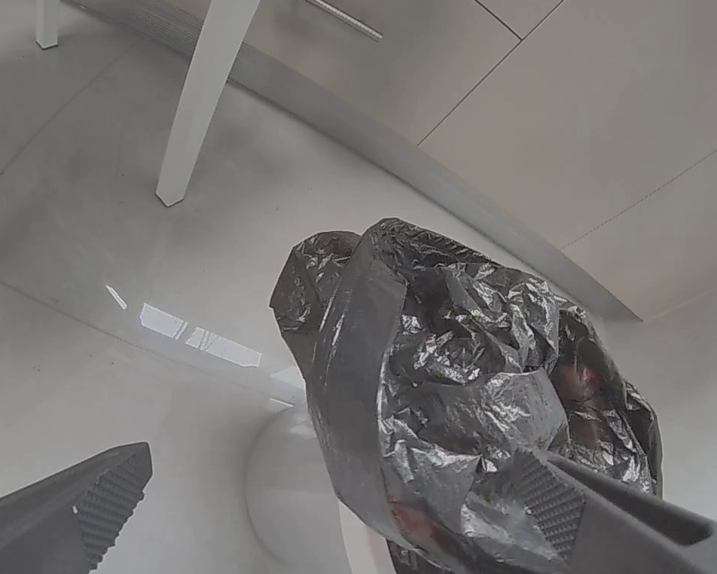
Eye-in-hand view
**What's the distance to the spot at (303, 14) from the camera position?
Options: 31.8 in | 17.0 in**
17.0 in

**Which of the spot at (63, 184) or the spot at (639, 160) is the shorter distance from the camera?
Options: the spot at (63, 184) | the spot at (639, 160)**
the spot at (63, 184)

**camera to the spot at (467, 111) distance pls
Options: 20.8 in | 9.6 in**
20.8 in

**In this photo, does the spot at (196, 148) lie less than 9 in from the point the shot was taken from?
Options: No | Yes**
No

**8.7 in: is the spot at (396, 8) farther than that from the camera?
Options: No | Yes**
Yes

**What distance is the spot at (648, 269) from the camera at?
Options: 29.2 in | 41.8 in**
29.2 in

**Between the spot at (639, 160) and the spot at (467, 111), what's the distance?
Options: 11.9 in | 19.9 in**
11.9 in

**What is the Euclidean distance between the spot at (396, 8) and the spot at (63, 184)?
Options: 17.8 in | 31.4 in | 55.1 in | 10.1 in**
17.8 in

